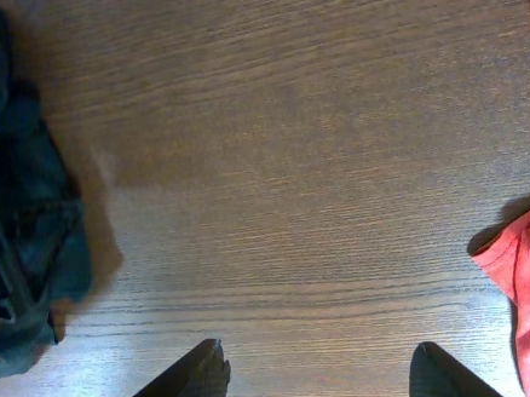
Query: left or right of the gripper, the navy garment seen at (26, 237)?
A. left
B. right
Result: A. left
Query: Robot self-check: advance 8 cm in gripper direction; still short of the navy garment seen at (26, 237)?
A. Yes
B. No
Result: A. Yes
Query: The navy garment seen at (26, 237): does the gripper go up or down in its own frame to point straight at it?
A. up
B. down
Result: B. down
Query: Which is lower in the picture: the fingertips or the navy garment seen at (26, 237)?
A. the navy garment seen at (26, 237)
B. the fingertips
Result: B. the fingertips
